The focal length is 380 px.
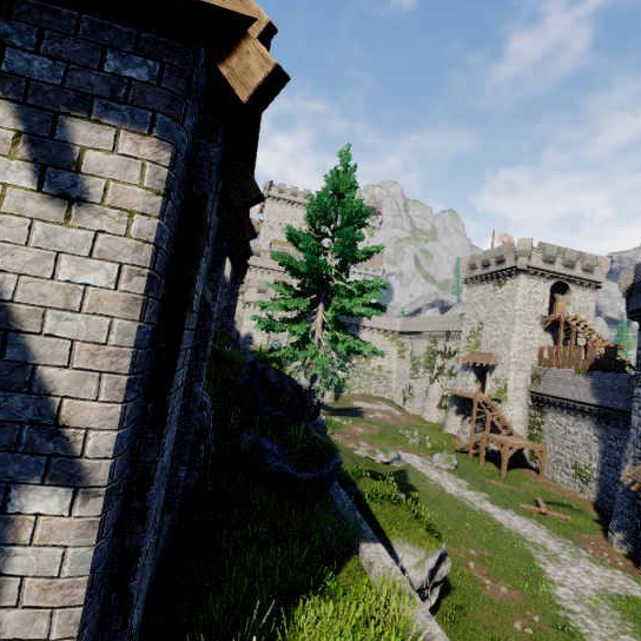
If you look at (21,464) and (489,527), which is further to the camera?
(489,527)

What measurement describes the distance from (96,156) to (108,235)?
0.55 m

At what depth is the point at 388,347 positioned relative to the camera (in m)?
73.9

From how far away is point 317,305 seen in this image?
14560mm

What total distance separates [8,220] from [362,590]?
718 centimetres

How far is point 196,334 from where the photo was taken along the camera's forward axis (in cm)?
549

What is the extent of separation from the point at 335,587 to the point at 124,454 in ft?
18.0

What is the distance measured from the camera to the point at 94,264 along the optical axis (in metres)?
2.53

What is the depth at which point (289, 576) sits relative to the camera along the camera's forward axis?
6403 millimetres

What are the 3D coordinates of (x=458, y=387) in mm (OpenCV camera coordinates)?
(17402, 8317, 47868)

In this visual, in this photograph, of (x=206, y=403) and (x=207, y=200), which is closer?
(x=207, y=200)

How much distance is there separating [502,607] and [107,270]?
760 inches

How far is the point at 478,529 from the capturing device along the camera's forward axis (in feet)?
71.1

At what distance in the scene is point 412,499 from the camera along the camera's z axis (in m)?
25.4

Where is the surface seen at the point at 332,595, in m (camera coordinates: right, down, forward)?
(0.21, 4.66, 6.51)

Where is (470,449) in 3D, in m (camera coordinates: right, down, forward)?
(15.04, 12.88, 38.28)

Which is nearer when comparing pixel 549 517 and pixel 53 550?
pixel 53 550

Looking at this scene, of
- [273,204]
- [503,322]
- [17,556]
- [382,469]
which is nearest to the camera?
[17,556]

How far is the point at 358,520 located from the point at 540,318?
126 ft

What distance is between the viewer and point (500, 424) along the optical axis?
3763 cm

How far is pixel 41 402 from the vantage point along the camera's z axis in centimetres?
243

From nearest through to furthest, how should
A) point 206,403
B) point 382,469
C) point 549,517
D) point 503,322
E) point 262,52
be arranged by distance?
1. point 262,52
2. point 206,403
3. point 549,517
4. point 382,469
5. point 503,322

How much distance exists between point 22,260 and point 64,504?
63.3 inches
